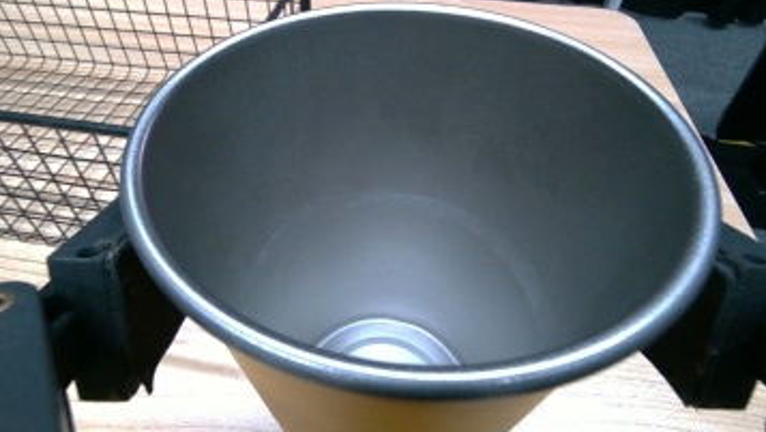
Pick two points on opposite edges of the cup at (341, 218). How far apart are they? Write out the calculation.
Physical size ≈ 7.6 cm
Endpoints: (125, 218), (717, 218)
Apparent size = 717 - 125 = 592 px
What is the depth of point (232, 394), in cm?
16.1
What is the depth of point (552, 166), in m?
0.10
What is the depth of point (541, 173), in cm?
9.7
